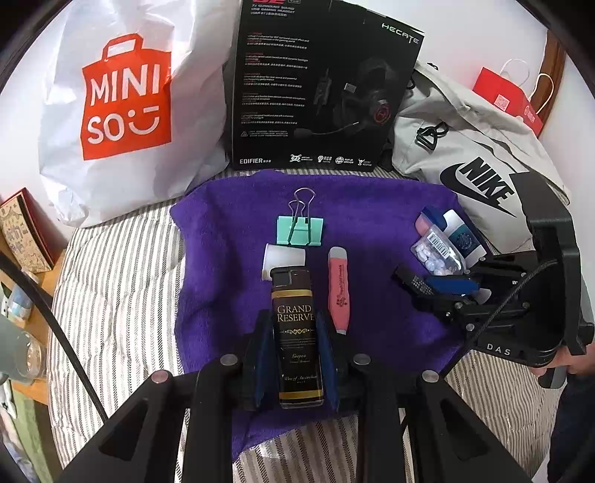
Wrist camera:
1. For this image, determine the depth of the Grand Reserve lighter located at column 298, row 334. [inches] Number only.
4.3
2. I need the actual distance from pixel column 151, row 266 to the Grand Reserve lighter located at column 298, row 334, not the on-screen one. [inches] Number only.
6.1
3. Determine the distance from pixel column 364, row 102 to pixel column 198, row 211. [inches] Number only.
8.9
4. Find the real distance, not the image one, between pixel column 276, row 130 and pixel column 239, row 288. [inches] Number only.
7.2
5. Distance from pixel column 334, row 65 to pixel column 115, row 236 (inches)? Number only.
11.7
